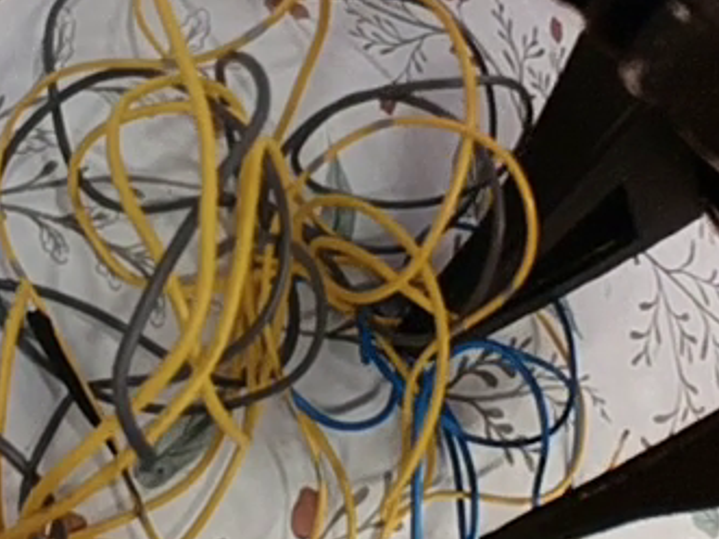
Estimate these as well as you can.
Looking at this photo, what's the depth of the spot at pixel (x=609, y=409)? From the lens, the spot at pixel (x=609, y=409) is about 212 millimetres away.
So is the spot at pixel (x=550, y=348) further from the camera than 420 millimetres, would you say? no
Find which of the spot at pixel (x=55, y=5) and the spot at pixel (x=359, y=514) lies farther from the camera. Ranking the spot at pixel (x=55, y=5) and the spot at pixel (x=359, y=514) by depth, the farther comes out as the spot at pixel (x=359, y=514).
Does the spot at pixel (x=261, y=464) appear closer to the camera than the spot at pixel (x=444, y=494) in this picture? yes
